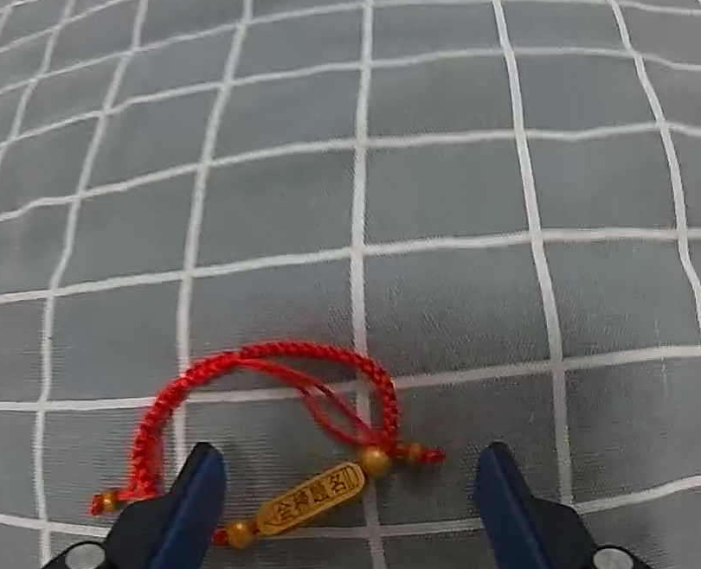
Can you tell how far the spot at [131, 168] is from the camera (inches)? Approximately 6.6 in.
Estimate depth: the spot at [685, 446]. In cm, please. Approximately 11.7 cm.
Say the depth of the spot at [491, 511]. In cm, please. Approximately 9.8 cm.
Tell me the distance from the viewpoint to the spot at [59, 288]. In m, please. Approximately 0.155 m.
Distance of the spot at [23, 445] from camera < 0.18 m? Yep.
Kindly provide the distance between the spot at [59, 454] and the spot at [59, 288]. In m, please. Approximately 0.053 m.
